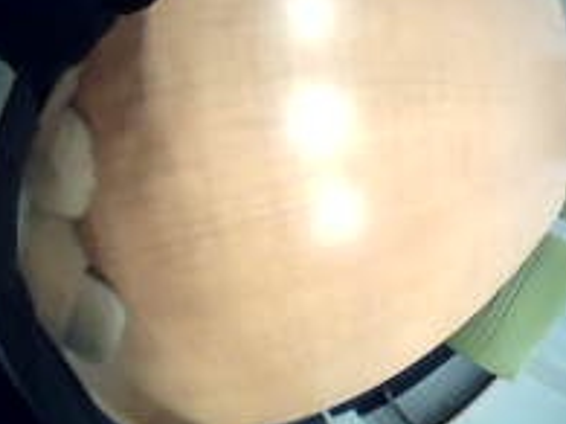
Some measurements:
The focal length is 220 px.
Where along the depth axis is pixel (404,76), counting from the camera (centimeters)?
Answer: 5.0cm
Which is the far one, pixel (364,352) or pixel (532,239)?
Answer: Pixel (532,239)
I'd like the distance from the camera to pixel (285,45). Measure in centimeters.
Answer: 4.3cm
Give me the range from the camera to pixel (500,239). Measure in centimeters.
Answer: 9.5cm
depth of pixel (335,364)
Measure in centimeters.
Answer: 8.9cm
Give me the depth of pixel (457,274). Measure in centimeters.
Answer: 9.2cm
